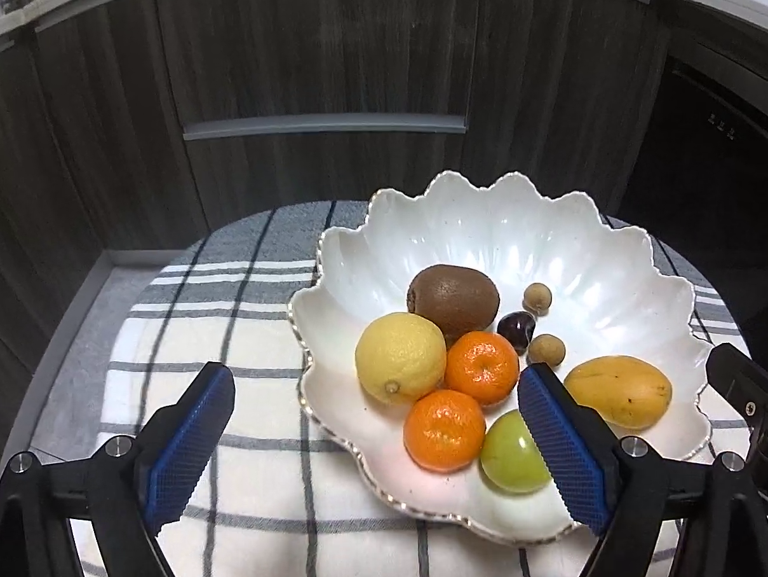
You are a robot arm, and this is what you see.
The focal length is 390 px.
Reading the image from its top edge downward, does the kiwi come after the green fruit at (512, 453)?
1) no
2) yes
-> 1
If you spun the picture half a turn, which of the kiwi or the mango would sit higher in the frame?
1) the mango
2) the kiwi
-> 1
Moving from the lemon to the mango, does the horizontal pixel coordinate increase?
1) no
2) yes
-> 2
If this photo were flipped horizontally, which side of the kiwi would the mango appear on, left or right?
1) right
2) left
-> 2
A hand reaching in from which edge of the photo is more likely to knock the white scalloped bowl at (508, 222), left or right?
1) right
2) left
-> 1
